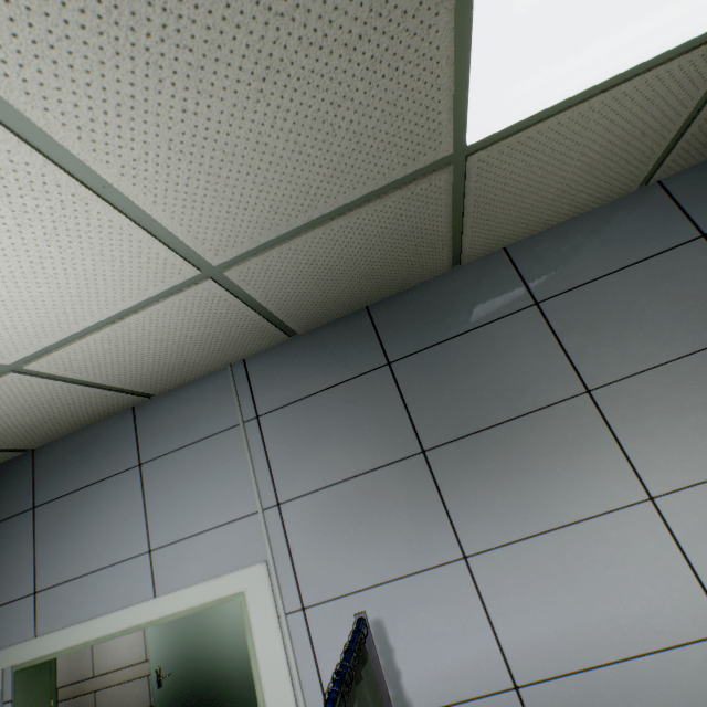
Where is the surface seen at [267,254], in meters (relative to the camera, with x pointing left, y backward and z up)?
(0.33, -1.38, 0.38)

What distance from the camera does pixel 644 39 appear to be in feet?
3.44

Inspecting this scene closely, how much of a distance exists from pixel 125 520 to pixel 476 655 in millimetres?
1966

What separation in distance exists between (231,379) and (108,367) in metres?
0.61

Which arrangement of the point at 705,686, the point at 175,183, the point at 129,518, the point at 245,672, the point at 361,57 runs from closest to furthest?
the point at 361,57 → the point at 175,183 → the point at 705,686 → the point at 129,518 → the point at 245,672

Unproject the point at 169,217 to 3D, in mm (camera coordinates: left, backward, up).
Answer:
(561, -1079, 416)

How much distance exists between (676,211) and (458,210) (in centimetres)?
117

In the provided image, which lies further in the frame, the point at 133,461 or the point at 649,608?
the point at 133,461

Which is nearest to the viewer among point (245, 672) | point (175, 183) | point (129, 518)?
point (175, 183)

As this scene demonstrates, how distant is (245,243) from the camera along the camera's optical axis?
128 centimetres

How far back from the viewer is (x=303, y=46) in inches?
31.1

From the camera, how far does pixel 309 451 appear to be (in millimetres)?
1903

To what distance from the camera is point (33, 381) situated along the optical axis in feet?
5.42

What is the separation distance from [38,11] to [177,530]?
213cm

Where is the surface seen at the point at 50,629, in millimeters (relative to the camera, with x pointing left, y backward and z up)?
(1724, -2010, -1567)

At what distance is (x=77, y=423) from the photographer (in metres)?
2.24

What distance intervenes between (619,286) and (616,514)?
41.4 inches

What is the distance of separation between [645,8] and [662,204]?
1135mm

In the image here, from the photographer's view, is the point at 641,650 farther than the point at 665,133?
No

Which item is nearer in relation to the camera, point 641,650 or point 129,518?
point 641,650

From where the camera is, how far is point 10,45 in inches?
25.3

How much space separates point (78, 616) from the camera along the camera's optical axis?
199cm

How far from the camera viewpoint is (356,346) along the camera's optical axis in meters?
2.00
